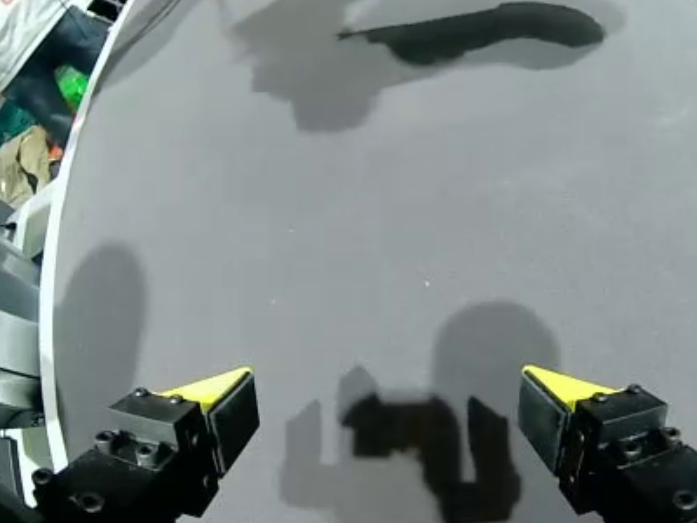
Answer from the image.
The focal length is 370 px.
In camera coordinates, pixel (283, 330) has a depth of 23.0 cm.
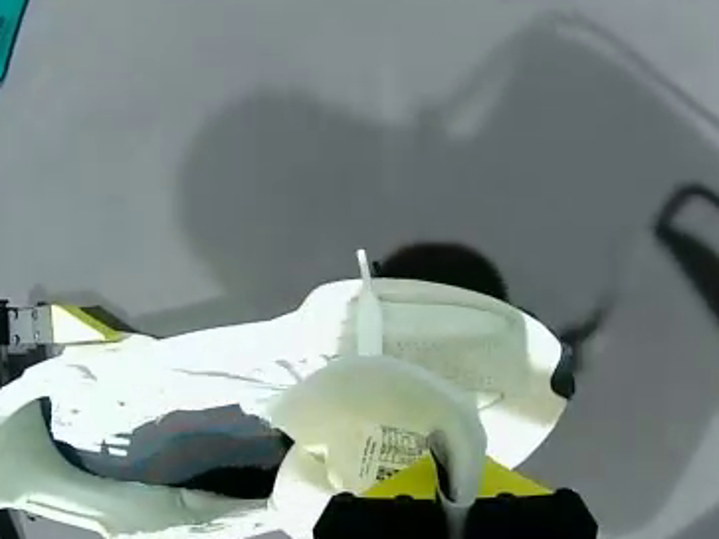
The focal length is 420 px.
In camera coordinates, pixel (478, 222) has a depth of 20.0 cm.
